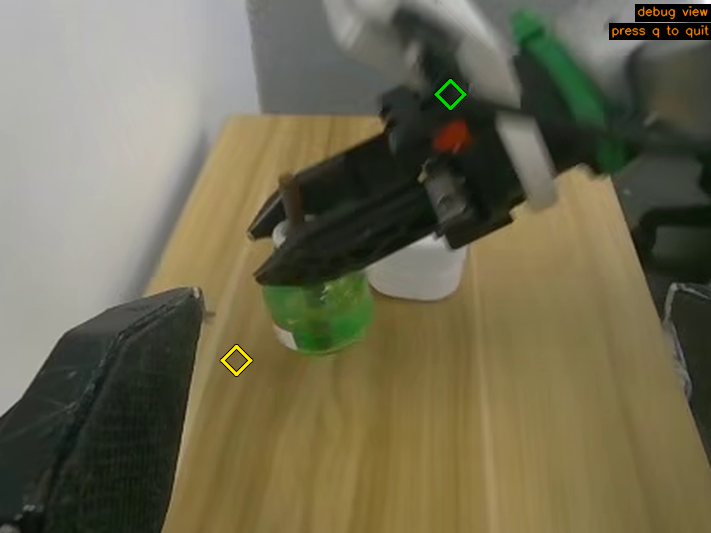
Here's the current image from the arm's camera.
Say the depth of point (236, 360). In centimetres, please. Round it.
Close to 36 cm.
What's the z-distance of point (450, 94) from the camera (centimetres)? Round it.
About 22 cm.
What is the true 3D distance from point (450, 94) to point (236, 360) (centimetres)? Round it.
Just about 20 cm.
